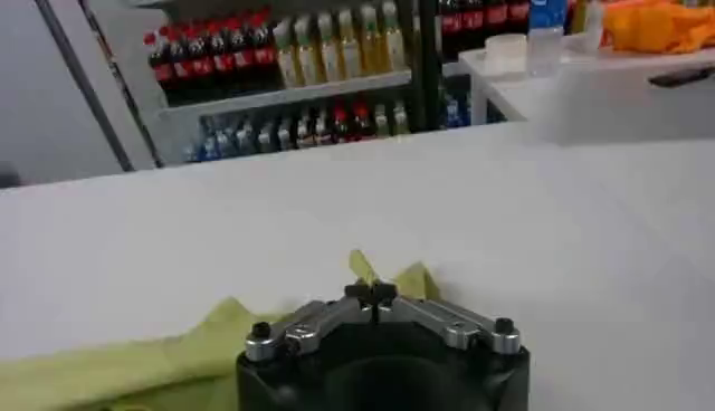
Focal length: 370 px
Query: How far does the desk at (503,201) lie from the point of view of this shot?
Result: ~397 millimeters
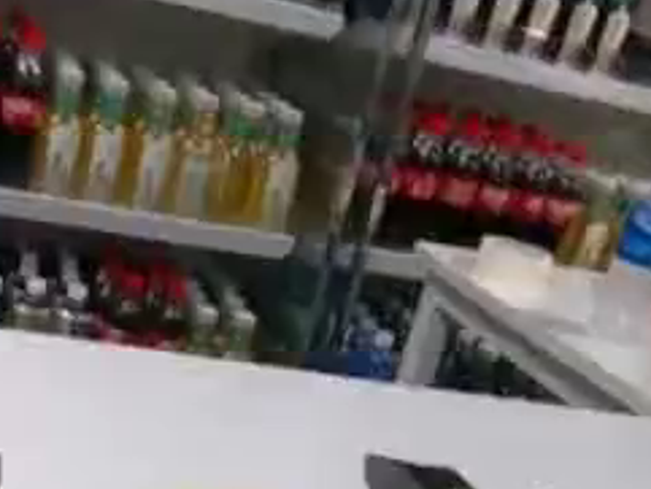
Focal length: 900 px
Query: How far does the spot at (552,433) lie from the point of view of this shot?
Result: ~766 millimeters
